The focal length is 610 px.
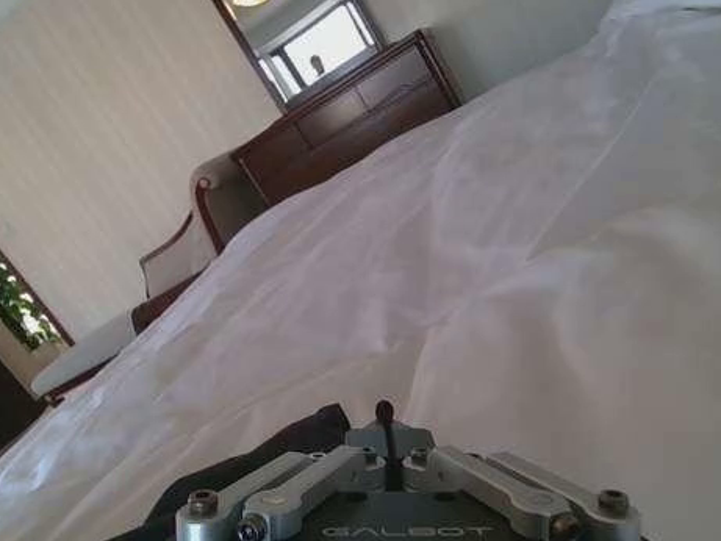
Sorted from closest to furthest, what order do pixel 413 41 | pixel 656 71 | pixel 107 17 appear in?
pixel 656 71 → pixel 413 41 → pixel 107 17

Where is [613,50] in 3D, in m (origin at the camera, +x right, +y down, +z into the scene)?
(0.356, -0.309, 0.877)

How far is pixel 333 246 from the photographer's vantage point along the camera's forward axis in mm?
786

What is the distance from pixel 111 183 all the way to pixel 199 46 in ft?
3.558

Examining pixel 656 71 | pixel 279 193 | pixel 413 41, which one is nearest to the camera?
pixel 656 71

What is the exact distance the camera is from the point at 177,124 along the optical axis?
3772 millimetres

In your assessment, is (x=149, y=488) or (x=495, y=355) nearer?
(x=495, y=355)

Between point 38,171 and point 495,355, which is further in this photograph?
point 38,171

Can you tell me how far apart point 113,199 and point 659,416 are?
421.9cm

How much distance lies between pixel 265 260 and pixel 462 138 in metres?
0.352

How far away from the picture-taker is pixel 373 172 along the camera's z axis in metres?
1.149

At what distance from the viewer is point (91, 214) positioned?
4100mm

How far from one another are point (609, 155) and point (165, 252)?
3.759 m

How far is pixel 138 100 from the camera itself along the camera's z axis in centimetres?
376.2

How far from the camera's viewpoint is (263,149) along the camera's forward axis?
10.613 feet

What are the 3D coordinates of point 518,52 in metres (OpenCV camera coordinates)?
(0.834, -1.151, 3.295)

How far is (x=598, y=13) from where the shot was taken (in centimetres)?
315.3

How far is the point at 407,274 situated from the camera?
548mm

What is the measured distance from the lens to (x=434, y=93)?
9.802 feet

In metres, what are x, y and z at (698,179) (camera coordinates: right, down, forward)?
(0.210, -0.057, 0.385)

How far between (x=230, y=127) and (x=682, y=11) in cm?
313.6

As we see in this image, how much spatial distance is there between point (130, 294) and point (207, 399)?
4.015m

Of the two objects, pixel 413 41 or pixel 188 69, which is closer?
pixel 413 41
